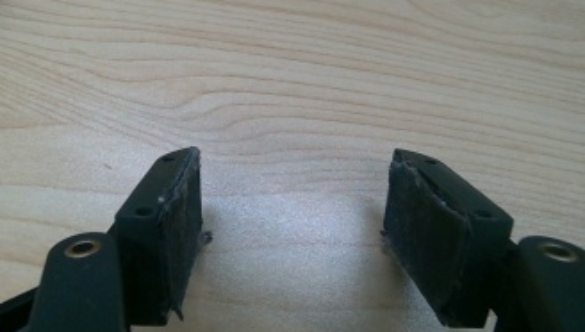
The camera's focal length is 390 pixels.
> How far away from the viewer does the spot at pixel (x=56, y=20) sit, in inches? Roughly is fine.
That's 6 inches.
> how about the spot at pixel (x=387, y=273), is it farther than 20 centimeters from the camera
no
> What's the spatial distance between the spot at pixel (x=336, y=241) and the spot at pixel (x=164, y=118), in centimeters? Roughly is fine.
roughly 7 centimeters
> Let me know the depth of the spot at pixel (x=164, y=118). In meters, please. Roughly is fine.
It's about 0.12 meters away.
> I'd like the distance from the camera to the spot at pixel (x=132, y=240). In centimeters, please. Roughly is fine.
About 6 centimeters from the camera.
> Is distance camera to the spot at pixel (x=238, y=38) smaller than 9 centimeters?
no
